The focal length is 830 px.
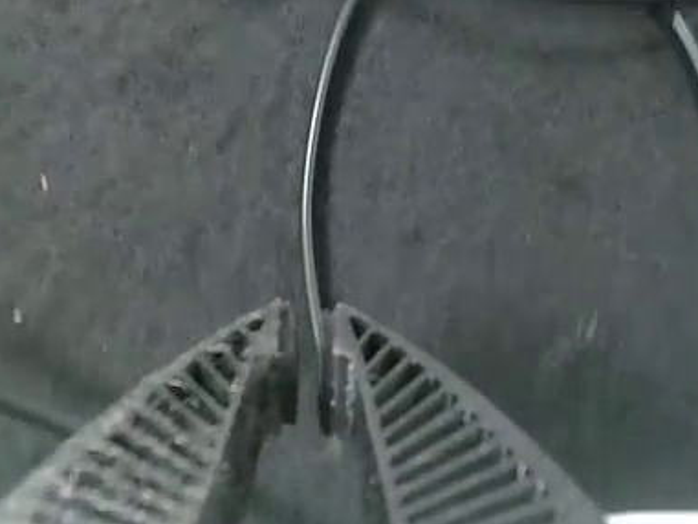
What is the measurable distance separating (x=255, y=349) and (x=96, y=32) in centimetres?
10.6

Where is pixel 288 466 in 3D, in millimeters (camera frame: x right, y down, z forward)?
(-11, 38, 160)

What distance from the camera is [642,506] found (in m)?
0.16

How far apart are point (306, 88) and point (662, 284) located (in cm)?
8.6

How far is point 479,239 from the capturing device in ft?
0.56

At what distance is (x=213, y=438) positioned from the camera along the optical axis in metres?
0.10

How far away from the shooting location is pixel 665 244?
6.73 inches

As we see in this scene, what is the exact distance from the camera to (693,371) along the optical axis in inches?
6.44

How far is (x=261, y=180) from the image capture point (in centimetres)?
17.7

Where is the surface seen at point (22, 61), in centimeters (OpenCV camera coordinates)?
(-7.4, -4.6, 18.7)

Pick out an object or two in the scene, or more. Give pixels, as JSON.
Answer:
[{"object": "black cable", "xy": [312, 169]}]

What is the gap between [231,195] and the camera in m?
0.18

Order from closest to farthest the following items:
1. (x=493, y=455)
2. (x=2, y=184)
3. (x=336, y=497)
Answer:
(x=493, y=455) < (x=336, y=497) < (x=2, y=184)

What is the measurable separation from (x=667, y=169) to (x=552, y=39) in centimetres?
3.9

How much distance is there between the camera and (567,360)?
0.17 metres

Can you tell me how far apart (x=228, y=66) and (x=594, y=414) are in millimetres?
107

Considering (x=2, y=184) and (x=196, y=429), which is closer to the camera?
(x=196, y=429)

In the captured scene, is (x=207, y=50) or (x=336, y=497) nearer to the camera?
(x=336, y=497)
